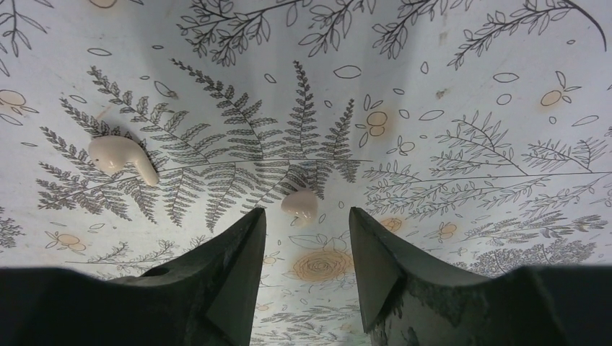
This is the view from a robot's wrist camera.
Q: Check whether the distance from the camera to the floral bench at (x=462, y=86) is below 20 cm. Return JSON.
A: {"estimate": true}
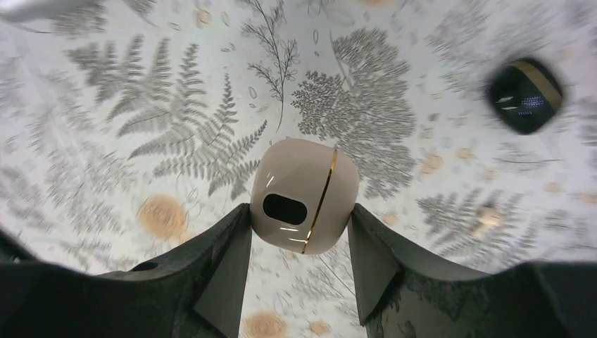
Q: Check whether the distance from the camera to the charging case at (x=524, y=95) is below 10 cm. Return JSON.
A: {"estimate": false}
